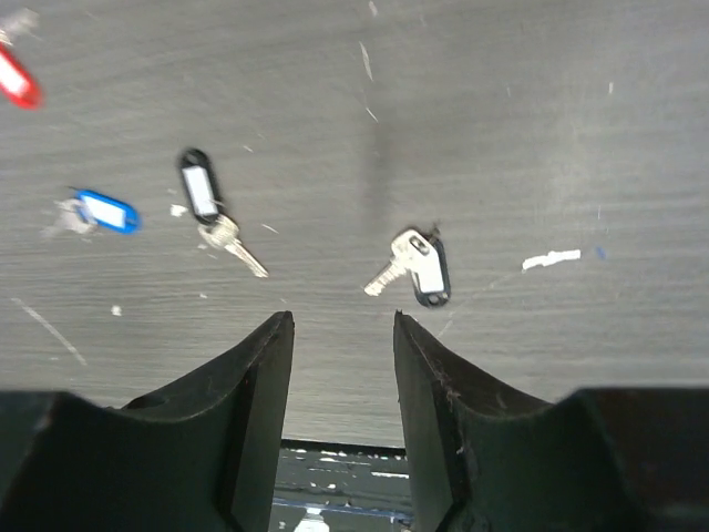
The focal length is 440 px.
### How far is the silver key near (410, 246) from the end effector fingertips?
12.4 cm, roughly.

